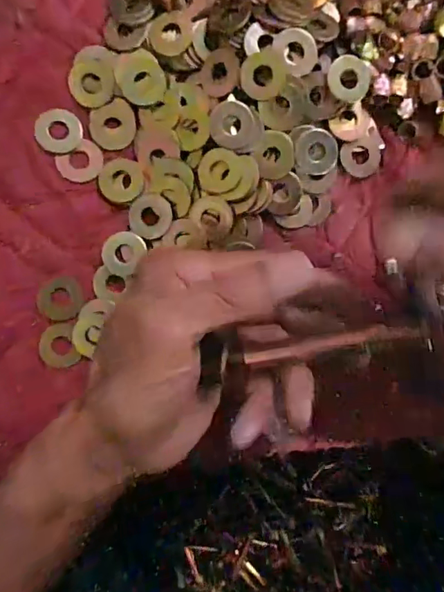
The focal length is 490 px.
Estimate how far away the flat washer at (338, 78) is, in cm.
27.0
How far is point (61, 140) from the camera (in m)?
0.265
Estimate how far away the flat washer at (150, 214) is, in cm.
27.2
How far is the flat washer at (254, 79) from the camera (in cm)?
26.1
